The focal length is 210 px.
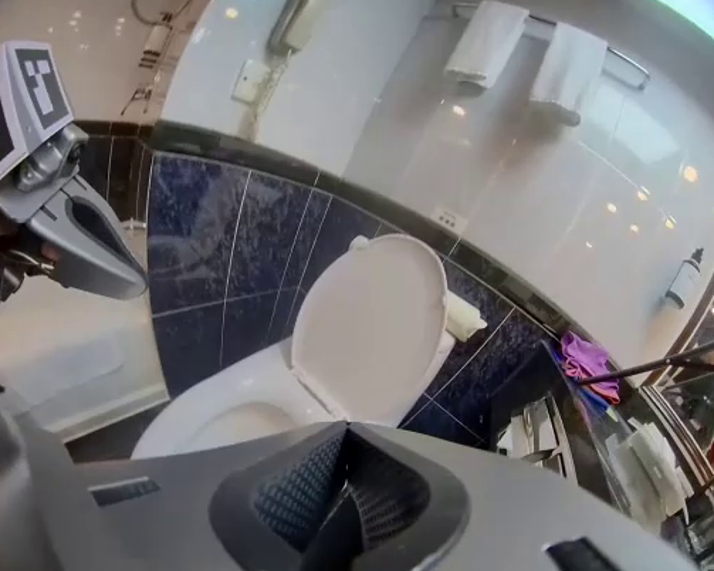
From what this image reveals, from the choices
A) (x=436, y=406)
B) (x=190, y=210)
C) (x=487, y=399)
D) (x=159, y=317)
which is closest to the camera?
(x=190, y=210)

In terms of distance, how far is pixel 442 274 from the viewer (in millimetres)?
422

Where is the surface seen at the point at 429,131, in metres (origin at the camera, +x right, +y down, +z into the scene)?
(0.215, -0.463, 0.568)

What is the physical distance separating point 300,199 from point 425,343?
0.57 m

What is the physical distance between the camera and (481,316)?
0.55 m

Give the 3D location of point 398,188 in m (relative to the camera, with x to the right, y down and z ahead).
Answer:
(0.127, -0.303, 0.645)

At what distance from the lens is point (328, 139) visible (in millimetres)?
612

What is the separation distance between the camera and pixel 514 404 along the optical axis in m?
0.40

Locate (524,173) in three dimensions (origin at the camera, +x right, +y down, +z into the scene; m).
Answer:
(0.428, -0.299, 0.455)

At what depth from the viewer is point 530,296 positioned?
1.570 ft

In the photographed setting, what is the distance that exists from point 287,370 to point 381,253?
388 millimetres

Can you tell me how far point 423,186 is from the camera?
0.60 metres

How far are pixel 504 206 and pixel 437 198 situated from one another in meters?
0.18

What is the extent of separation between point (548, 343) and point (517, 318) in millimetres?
111

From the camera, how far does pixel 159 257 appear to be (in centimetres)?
40.6

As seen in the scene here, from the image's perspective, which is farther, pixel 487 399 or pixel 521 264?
pixel 487 399

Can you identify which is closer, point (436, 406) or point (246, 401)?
point (246, 401)

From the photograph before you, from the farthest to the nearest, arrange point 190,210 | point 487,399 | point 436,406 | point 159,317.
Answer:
point 436,406 > point 487,399 > point 159,317 > point 190,210

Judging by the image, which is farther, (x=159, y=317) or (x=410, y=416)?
(x=410, y=416)

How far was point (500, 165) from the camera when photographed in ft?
1.59

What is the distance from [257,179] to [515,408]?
849 mm

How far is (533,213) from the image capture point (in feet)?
1.50

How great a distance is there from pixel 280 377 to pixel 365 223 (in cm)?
54.5
